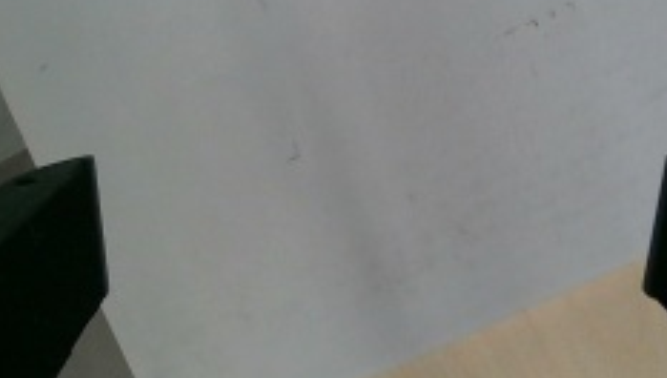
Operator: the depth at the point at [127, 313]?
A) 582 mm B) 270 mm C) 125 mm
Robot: B
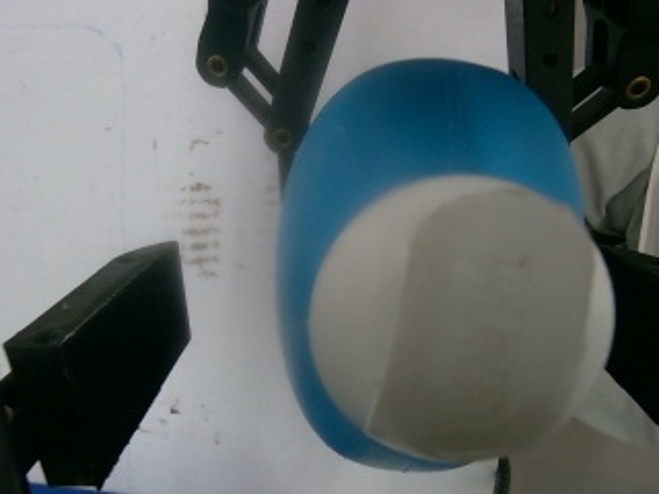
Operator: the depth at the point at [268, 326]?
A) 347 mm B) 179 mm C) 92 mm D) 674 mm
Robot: A
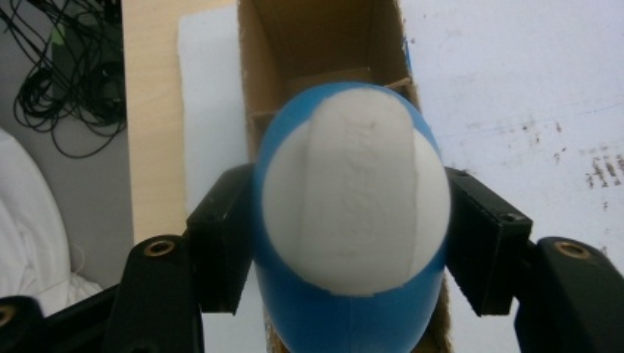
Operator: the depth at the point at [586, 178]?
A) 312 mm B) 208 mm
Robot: A
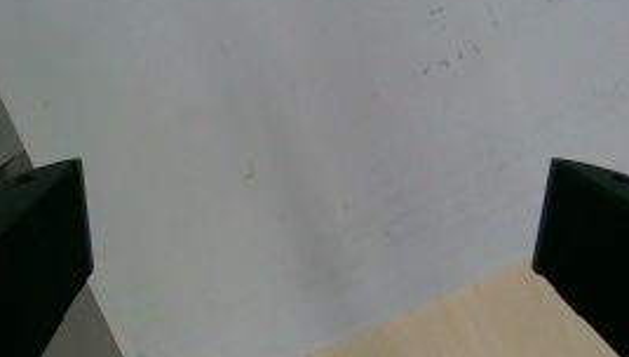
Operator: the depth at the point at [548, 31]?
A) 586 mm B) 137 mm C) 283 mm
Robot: C
